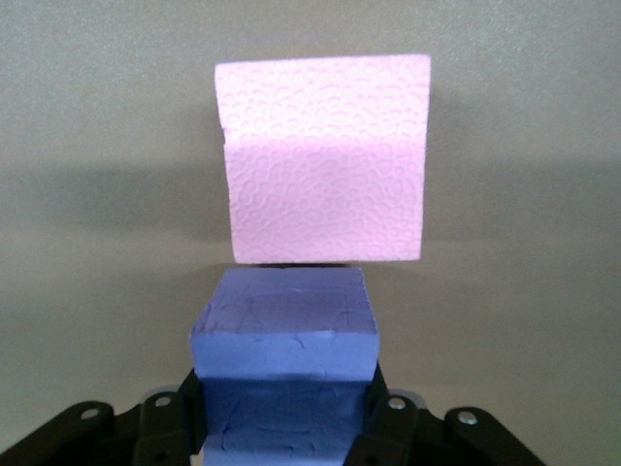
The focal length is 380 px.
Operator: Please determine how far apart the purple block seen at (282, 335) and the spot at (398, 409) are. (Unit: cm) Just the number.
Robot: 4
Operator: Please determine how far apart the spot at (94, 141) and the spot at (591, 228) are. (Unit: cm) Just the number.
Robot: 23
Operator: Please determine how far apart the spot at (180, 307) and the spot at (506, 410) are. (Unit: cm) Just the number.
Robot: 19
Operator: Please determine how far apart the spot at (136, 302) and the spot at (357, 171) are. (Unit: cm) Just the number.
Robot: 15
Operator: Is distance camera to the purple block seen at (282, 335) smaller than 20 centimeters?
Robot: Yes.
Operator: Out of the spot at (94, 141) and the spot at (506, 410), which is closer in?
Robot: spot at (94, 141)
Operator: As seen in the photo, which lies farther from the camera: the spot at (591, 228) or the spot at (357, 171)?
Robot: spot at (591, 228)
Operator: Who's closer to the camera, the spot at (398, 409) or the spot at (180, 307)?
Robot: spot at (398, 409)
